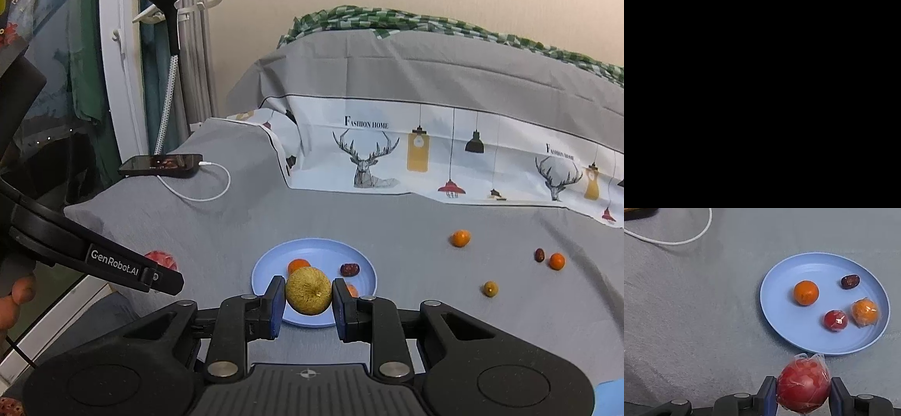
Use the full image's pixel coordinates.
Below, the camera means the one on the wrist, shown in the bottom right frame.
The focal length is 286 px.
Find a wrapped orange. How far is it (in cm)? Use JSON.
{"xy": [865, 312], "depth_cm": 41.0}
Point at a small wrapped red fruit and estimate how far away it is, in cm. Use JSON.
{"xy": [835, 320], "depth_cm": 40.4}
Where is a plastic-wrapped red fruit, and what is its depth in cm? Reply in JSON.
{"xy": [804, 385], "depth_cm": 13.1}
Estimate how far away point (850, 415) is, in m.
0.10
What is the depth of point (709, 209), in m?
0.35
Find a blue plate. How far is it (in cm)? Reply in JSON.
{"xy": [783, 274], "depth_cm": 46.2}
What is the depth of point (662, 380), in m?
0.24
